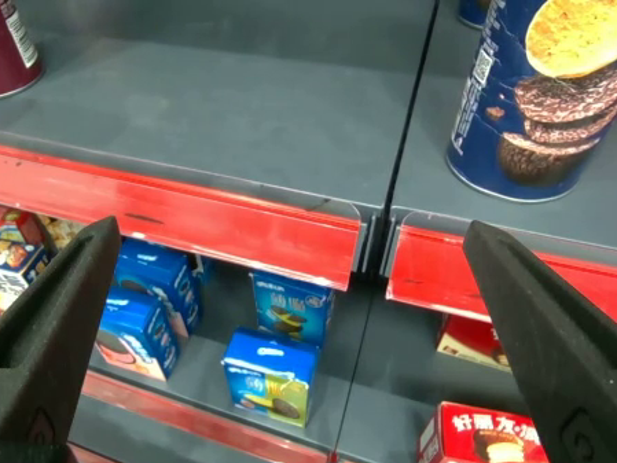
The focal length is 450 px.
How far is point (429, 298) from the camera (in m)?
0.233
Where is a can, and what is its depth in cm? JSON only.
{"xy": [569, 50], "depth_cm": 16.9}
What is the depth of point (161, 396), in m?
0.577
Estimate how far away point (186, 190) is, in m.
0.259
